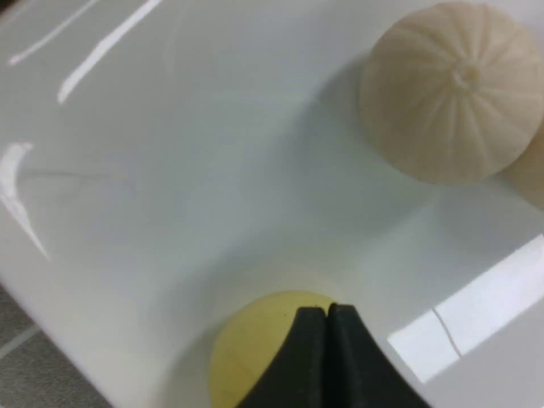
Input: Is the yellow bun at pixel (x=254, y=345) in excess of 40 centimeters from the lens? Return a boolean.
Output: false
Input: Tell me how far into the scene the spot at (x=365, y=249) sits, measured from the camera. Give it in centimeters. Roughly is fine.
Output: I'd estimate 18 centimeters.
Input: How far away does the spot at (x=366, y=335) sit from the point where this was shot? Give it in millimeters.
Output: Roughly 97 millimeters.
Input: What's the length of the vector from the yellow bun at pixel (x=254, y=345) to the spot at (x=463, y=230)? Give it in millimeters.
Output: About 85 millimeters, straight-line.
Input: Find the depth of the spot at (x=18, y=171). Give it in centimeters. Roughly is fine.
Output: I'd say 15 centimeters.
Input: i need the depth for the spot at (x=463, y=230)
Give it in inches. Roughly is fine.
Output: The camera is 7 inches from the spot at (x=463, y=230).
